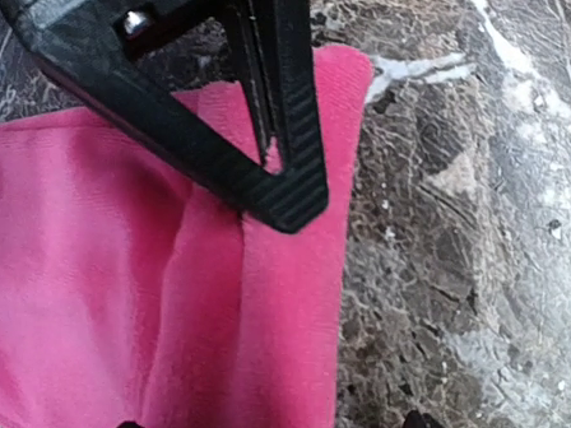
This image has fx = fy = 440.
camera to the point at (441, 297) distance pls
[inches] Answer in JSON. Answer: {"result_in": 4.9}
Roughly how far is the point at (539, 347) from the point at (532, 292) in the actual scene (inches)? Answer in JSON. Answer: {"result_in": 0.7}
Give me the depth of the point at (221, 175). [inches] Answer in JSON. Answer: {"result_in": 3.9}
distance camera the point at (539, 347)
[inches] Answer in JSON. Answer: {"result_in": 4.5}
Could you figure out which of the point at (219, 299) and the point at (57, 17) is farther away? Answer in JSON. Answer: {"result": "point at (219, 299)"}
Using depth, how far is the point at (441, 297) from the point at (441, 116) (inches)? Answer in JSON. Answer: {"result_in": 2.2}
